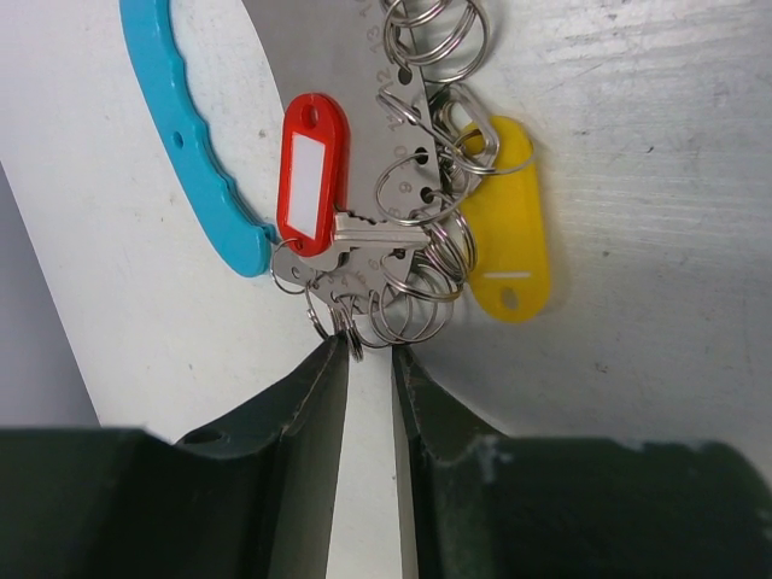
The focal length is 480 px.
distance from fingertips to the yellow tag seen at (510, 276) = 5.3 cm.
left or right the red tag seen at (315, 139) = Left.
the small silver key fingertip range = 3.9 cm.
